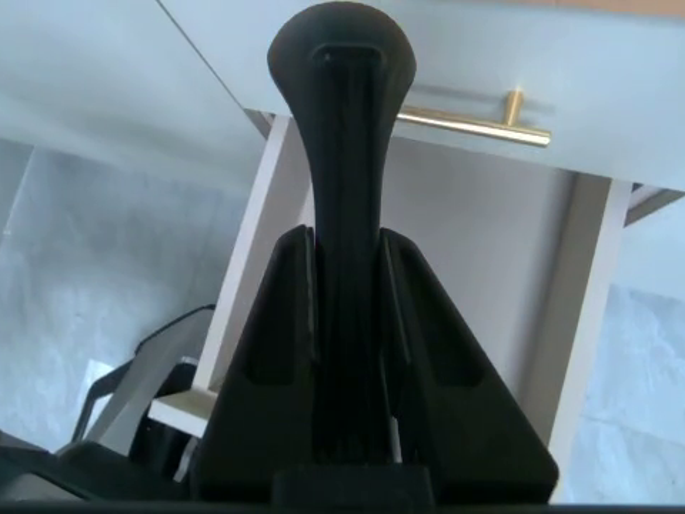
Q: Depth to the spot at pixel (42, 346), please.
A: about 113 cm
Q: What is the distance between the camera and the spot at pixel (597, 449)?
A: about 89 cm
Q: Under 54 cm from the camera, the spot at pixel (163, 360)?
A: no
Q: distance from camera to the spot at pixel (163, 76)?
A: about 42 cm
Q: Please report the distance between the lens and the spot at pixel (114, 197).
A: about 111 cm
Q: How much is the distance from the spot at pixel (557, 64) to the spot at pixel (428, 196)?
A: about 32 cm
